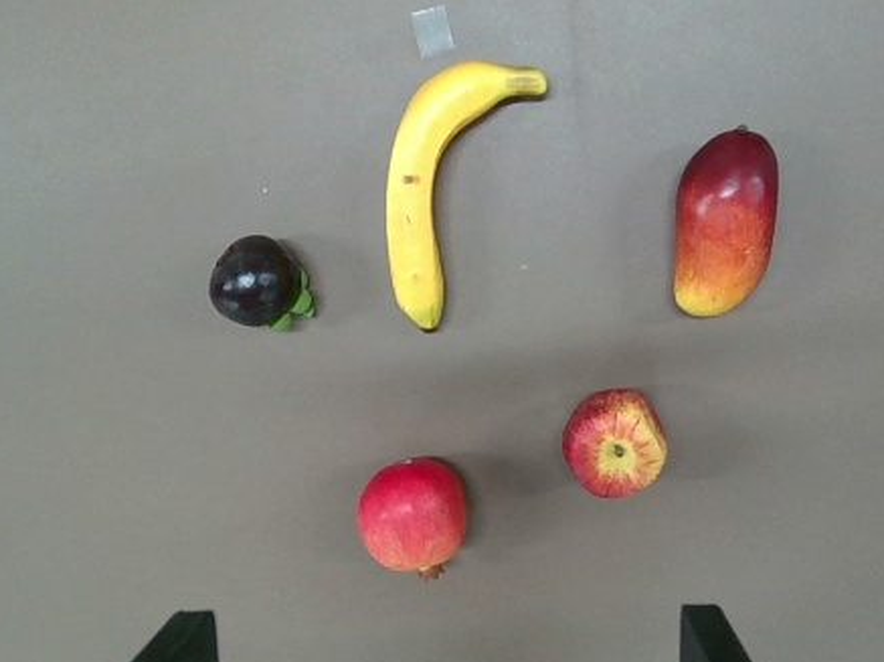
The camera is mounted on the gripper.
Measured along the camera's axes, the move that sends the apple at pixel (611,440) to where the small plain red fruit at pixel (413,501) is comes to 0.132 m to the left, 0.044 m down and 0.019 m forward.
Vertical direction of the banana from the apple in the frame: up
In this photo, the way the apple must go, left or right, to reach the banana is left.
